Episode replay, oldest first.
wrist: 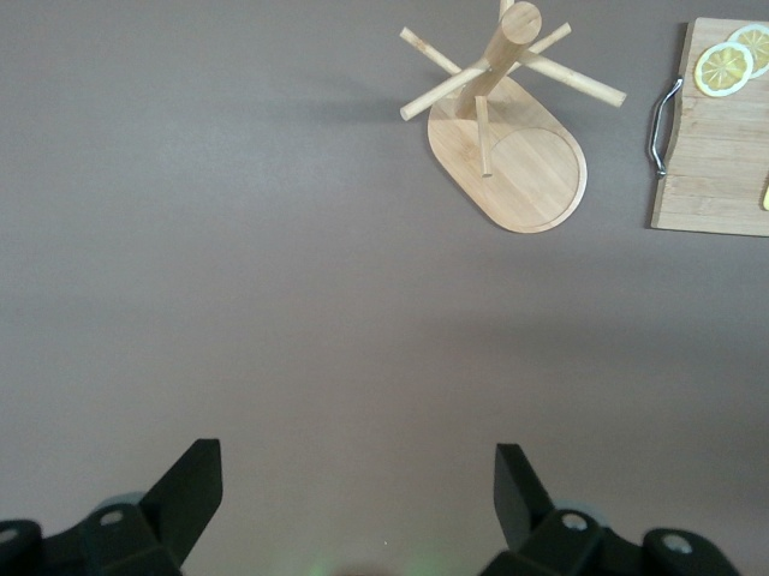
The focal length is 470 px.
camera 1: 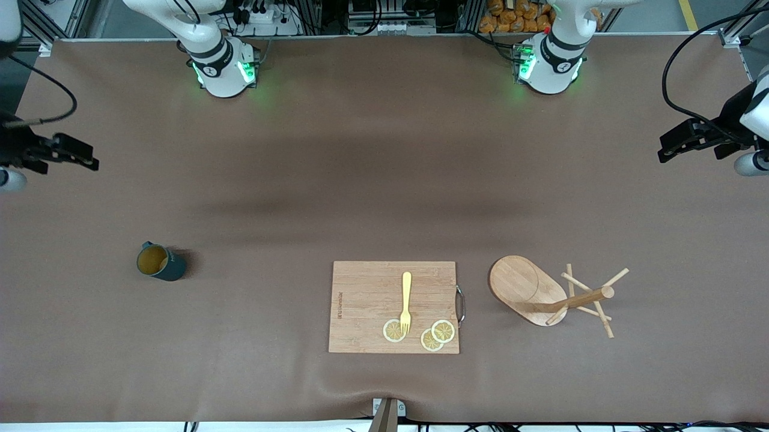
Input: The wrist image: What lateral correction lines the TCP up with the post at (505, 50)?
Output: Right 8.7 cm.
